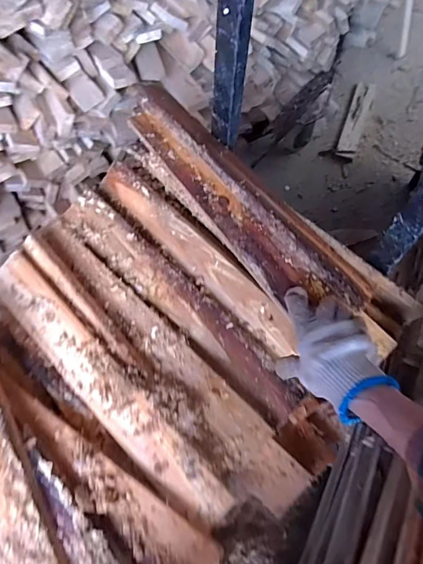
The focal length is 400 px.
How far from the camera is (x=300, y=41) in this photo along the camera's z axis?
3.595 feet

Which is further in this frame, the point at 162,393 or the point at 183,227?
the point at 183,227

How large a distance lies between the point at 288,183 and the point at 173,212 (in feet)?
2.959

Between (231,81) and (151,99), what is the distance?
0.139m

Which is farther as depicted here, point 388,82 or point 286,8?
point 388,82

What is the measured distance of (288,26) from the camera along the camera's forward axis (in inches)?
41.41

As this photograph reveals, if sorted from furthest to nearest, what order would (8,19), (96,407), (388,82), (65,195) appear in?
(388,82) > (65,195) > (8,19) > (96,407)

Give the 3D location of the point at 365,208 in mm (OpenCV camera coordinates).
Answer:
(555, -264, 1423)

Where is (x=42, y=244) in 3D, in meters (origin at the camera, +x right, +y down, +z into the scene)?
(-0.276, -0.062, 0.644)

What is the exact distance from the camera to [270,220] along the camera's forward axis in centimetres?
59.0

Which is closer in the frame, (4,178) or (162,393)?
(162,393)

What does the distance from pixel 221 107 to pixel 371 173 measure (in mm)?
1083

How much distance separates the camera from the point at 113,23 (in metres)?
0.796

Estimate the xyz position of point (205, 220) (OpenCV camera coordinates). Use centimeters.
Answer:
(-0.9, -9.7, 62.9)

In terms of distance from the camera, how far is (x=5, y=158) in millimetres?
875

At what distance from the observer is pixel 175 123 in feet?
2.047

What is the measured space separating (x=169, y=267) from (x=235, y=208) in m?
0.142

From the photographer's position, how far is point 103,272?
0.648m

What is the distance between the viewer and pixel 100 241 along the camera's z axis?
0.672m

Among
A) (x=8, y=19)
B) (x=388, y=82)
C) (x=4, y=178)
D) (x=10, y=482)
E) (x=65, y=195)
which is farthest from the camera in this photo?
(x=388, y=82)

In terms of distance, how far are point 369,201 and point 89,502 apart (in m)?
1.319

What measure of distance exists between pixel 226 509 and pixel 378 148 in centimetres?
150.8

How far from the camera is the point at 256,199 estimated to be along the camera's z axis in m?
0.596
